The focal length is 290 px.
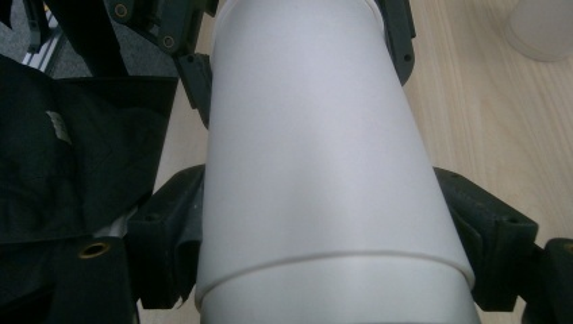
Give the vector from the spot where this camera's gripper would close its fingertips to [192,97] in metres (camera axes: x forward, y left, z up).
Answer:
(0.018, 0.050, 0.035)

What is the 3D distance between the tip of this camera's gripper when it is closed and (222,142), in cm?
4.8

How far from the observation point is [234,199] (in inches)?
2.48

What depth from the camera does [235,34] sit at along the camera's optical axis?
0.087 metres

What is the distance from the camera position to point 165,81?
41.4 cm

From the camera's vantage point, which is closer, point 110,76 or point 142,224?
point 142,224

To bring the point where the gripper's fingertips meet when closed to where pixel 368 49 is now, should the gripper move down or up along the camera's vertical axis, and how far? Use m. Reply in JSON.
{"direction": "up", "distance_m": 0.037}

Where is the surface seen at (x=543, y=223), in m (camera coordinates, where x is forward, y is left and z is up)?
(0.194, -0.172, -0.041)

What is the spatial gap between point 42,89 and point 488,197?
0.373 meters

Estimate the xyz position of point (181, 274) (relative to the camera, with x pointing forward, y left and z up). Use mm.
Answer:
(70, 25, -27)

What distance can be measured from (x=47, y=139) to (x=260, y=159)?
11.45 inches

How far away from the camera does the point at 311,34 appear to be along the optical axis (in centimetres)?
7.7

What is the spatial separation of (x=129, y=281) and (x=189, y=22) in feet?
0.344

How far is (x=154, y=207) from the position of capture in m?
0.071

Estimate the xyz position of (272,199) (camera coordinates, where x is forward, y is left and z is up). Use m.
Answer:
(0.059, 0.003, -0.007)

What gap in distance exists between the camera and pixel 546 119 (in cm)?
22.5

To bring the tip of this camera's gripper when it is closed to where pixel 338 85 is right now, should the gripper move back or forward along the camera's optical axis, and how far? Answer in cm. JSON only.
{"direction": "back", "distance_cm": 4.3}

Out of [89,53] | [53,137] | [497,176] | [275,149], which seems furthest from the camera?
[89,53]

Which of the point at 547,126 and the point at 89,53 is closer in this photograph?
the point at 547,126

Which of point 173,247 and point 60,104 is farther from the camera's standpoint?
point 60,104

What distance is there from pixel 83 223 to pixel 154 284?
0.787 feet

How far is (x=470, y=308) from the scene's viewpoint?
0.057 meters

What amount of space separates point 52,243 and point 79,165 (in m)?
0.080

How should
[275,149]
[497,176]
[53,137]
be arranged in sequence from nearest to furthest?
1. [275,149]
2. [497,176]
3. [53,137]

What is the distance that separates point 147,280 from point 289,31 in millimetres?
70

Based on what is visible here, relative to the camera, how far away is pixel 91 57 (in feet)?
1.381

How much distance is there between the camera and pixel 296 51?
74 mm
